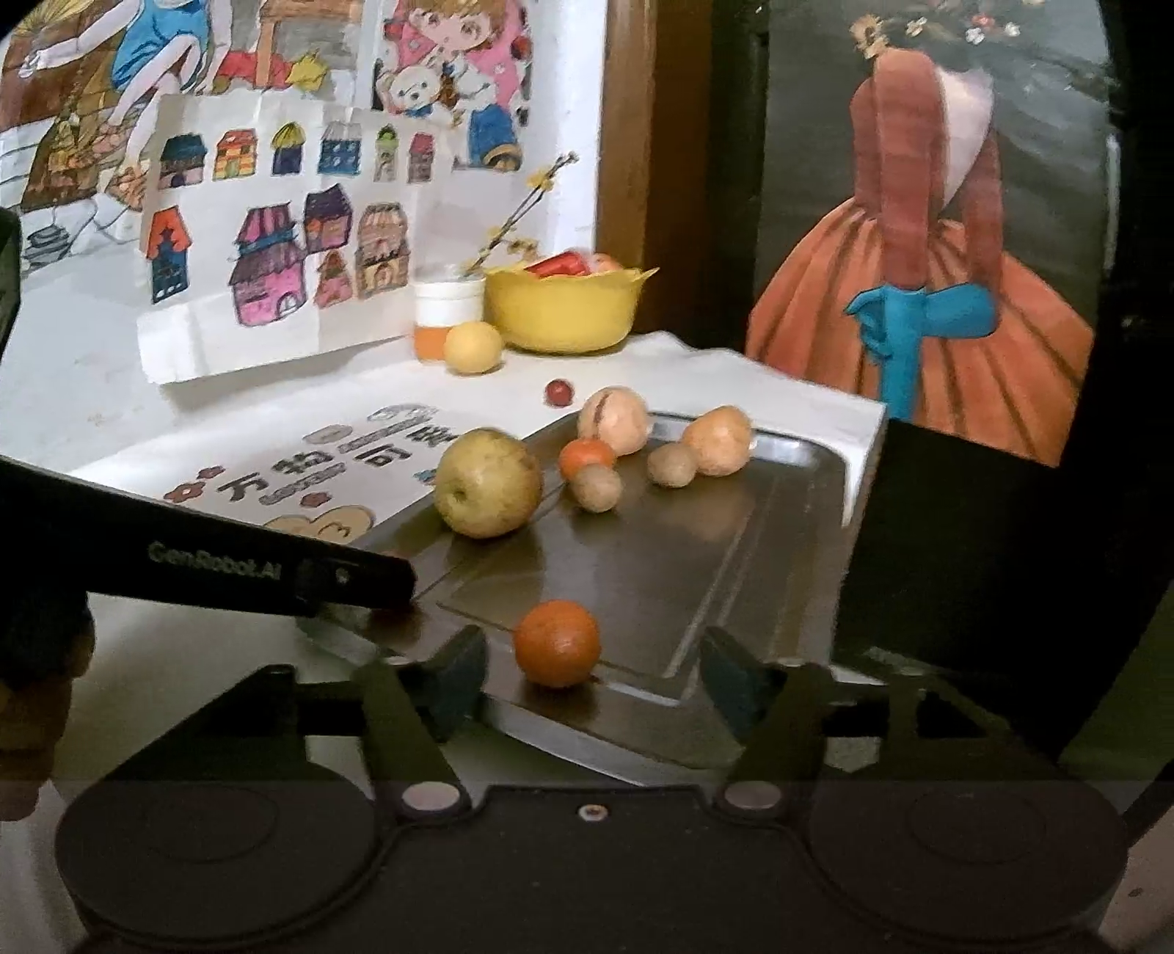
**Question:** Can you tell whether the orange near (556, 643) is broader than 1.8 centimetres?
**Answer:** yes

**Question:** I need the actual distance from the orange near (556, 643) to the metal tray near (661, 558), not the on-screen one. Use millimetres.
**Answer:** around 103 millimetres

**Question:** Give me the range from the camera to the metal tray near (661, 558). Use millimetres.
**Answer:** around 261 millimetres

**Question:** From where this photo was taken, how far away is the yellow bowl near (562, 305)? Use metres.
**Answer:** around 0.569 metres

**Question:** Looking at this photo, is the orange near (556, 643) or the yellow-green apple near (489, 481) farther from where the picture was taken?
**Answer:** the yellow-green apple

